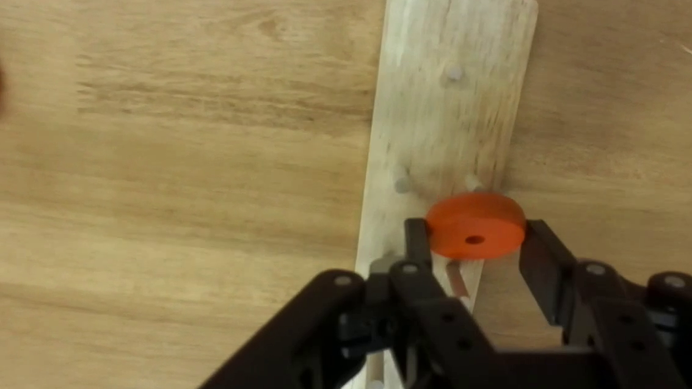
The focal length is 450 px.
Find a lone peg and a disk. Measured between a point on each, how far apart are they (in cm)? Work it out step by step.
Lone peg: pixel (452, 72), depth: about 17.5 cm
Disk: pixel (475, 215), depth: about 15.5 cm
Gap in the image plane: about 5.5 cm
Depth gap = 17.5 - 15.5 = 2.0 cm
Straight-line distance = sqrt(gap in the image plane^2 + depth gap^2) = sqrt(5.5^2 + 2.0^2) = 5.9 cm
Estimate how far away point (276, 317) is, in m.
0.10
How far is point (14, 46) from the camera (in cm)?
16.4
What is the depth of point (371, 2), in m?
0.17
